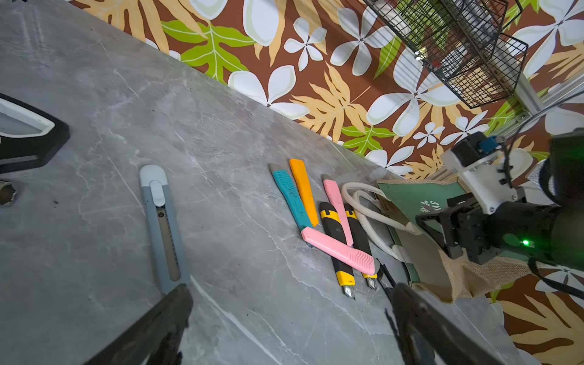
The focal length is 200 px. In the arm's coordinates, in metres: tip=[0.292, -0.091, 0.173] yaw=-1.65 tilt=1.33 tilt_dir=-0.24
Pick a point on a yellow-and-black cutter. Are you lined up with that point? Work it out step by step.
Yellow-and-black cutter: pixel (329, 216)
Where the gripper would land if lowered vertically: (197, 354)
Error right in the picture ≈ 0.173 m
Error up in the picture ≈ 0.201 m
Picture right, in the arm's axes = (cos(yaw), sin(yaw)) = (cos(-1.65), sin(-1.65)) = (-0.079, -0.997)
Picture up, in the arm's axes = (-sin(yaw), cos(yaw)) = (0.997, -0.079)
Move = error right · picture right + error up · picture up = 0.173 · (-0.079, -0.997) + 0.201 · (0.997, -0.079) = (0.187, -0.188) m
Goal = tip + move = (0.292, -0.091) + (0.187, -0.188) = (0.479, -0.279) m
Length of the move = √(0.187² + (-0.188)²) = 0.265 m
Lined up (within 0.02 m)? 0.265 ≥ 0.02, so no
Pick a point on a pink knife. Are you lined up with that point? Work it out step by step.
Pink knife: pixel (331, 186)
Where the gripper would land if lowered vertically: (197, 354)
Error right in the picture ≈ 0.192 m
Error up in the picture ≈ 0.283 m
Picture right, in the arm's axes = (cos(yaw), sin(yaw)) = (cos(-1.65), sin(-1.65)) = (-0.079, -0.997)
Picture up, in the arm's axes = (-sin(yaw), cos(yaw)) = (0.997, -0.079)
Move = error right · picture right + error up · picture up = 0.192 · (-0.079, -0.997) + 0.283 · (0.997, -0.079) = (0.267, -0.214) m
Goal = tip + move = (0.292, -0.091) + (0.267, -0.214) = (0.559, -0.305) m
Length of the move = √(0.267² + (-0.214)²) = 0.342 m
Lined up (within 0.02 m)? 0.342 ≥ 0.02, so no
